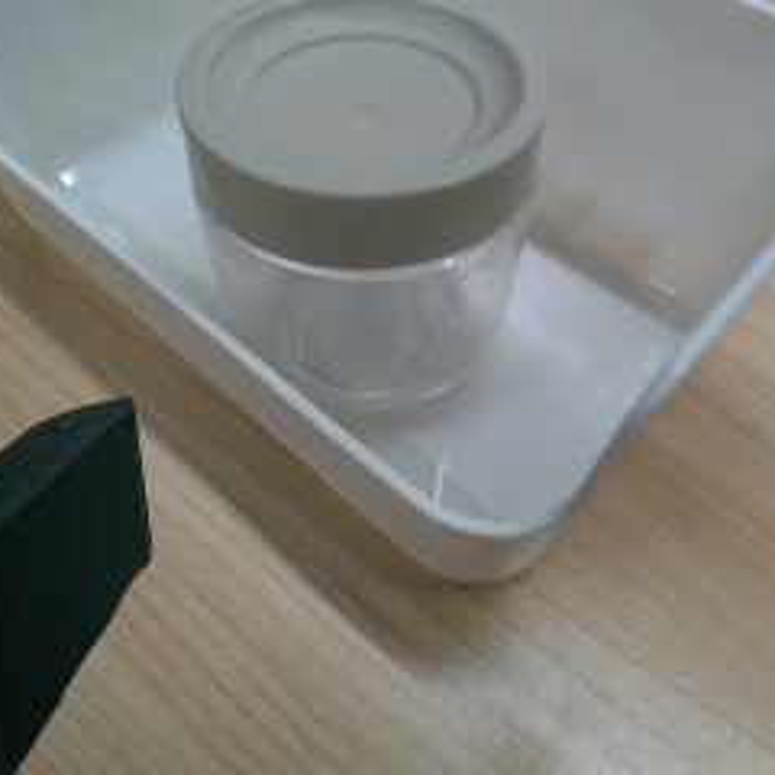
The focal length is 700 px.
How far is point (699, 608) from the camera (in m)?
0.177
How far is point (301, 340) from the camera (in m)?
0.170
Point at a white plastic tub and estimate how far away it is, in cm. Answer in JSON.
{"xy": [724, 111], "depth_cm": 18.9}
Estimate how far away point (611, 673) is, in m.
0.167
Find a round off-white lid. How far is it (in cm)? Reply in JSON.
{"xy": [363, 104], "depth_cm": 15.3}
